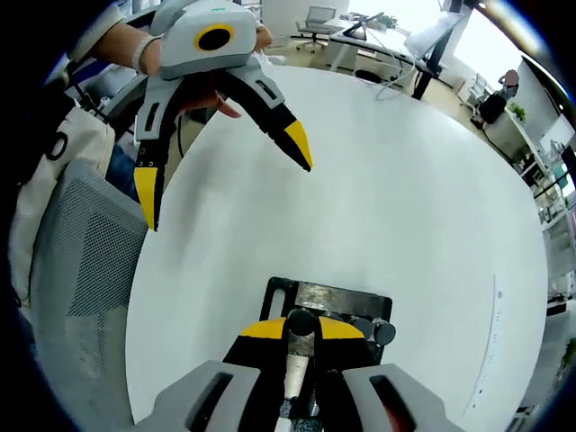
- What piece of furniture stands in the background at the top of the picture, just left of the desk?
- Chair
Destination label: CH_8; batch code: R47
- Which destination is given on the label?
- CH_8
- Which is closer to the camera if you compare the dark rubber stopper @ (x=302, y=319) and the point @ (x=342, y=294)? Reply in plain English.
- Weighing the dark rubber stopper @ (x=302, y=319) against the point @ (x=342, y=294) for camera distance, the nearer is the dark rubber stopper.
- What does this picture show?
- Two grippers with yellow-tipped jaws are over a white table in an office, with the nearer one at a dark tray-like fixture and the other held by a person.
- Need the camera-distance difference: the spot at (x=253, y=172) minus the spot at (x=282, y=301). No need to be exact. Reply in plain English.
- The difference in camera distance, the spot at (x=253, y=172) minus the spot at (x=282, y=301), is 6 centimeters.
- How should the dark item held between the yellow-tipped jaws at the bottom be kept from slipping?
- Keep the jaws firmly closed on it
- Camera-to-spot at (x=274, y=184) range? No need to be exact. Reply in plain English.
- Relative to the camera, the spot at (x=274, y=184) sits at a depth of 23 centimeters.
